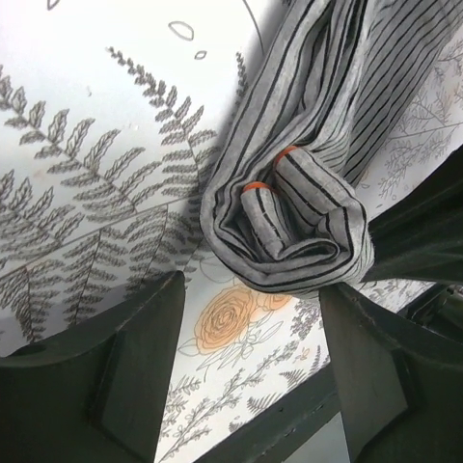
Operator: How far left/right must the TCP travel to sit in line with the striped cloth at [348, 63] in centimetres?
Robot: 3.5 cm to the right
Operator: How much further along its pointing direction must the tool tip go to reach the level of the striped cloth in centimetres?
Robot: 5.4 cm
